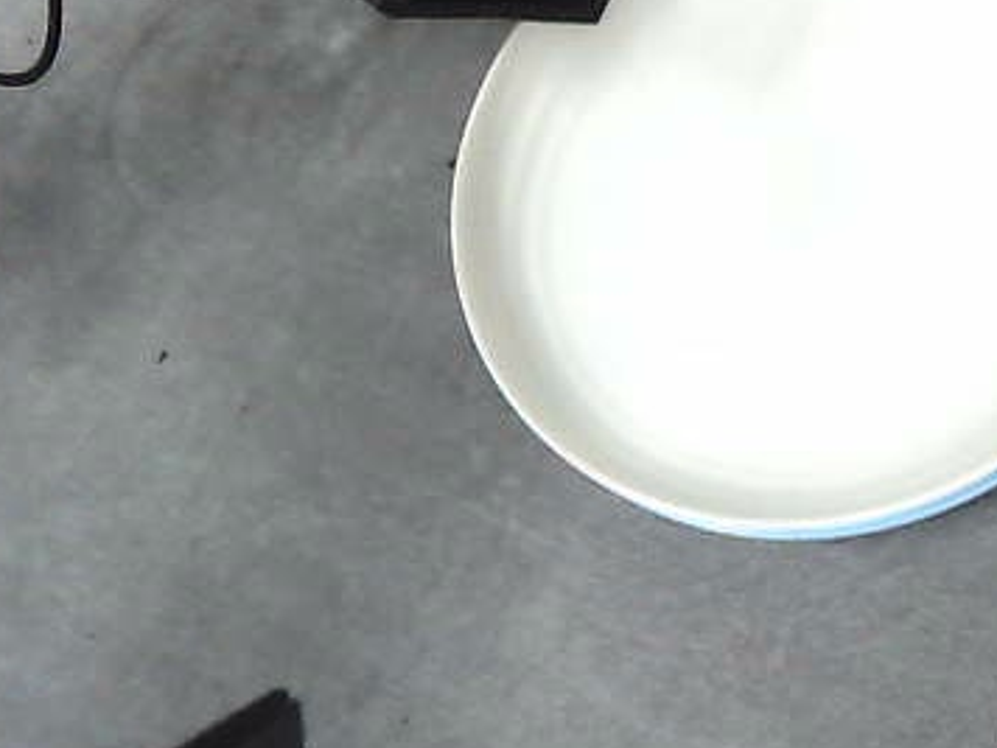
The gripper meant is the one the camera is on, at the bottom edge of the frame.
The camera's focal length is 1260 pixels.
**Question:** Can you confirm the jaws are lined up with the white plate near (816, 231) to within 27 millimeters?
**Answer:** no

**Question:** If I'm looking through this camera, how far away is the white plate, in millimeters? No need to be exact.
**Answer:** 378 millimeters, roughly.

